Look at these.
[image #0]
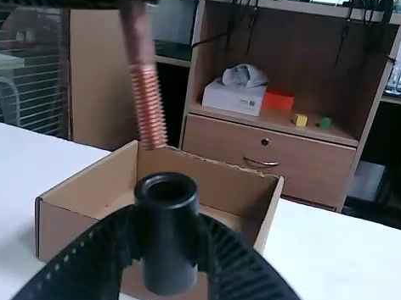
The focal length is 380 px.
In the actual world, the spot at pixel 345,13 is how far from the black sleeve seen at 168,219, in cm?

101.3 cm

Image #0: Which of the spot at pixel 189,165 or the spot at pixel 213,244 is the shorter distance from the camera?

the spot at pixel 213,244

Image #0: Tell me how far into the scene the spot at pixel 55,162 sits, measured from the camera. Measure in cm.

44.5 cm

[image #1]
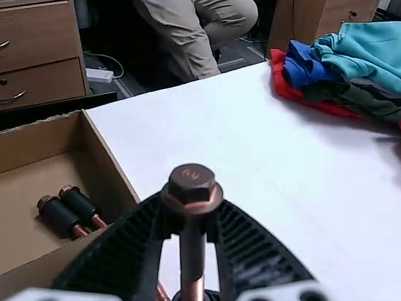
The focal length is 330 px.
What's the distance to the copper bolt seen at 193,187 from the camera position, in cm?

11.6 cm

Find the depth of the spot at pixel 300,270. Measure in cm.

8.8 cm

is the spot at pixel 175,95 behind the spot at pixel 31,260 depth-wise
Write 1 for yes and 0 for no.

1

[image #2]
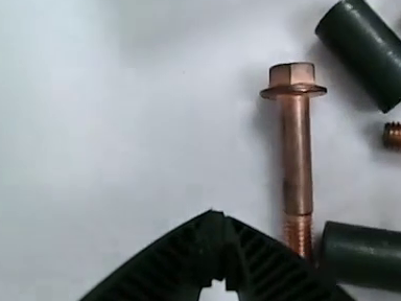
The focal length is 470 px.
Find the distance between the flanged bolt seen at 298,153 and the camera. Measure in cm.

14.8 cm

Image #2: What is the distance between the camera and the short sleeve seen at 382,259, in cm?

13.5 cm

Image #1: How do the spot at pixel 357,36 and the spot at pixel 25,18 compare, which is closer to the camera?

the spot at pixel 357,36

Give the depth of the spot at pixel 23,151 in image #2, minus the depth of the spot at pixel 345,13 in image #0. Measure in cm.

-81.3 cm

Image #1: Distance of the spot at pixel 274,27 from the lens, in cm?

205.4 cm

